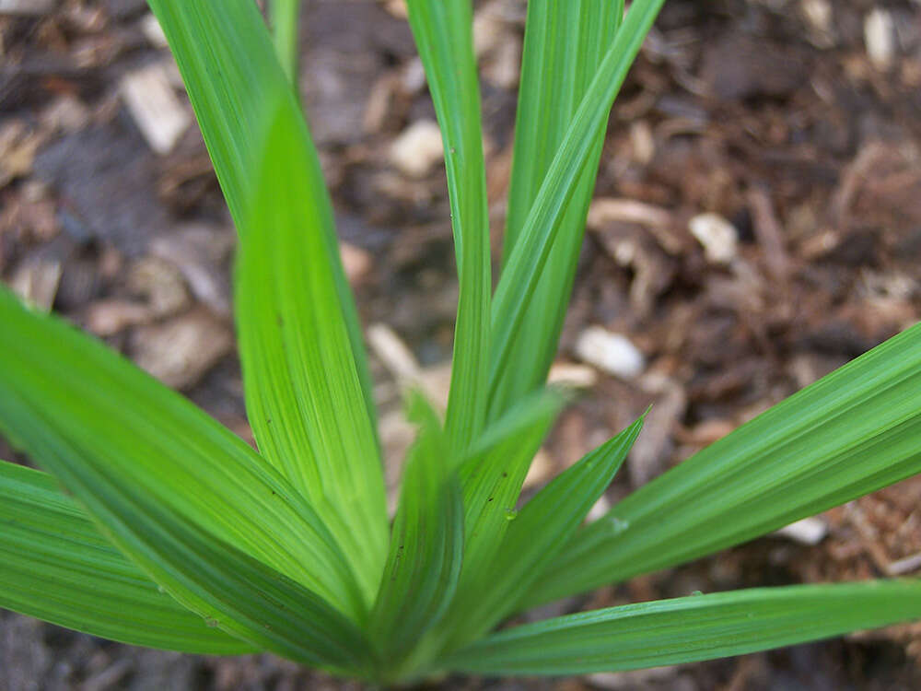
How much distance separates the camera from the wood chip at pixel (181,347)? approx. 37.5 centimetres
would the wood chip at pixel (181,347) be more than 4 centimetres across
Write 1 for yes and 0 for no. 0
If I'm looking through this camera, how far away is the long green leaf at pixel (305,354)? approx. 22.8 centimetres
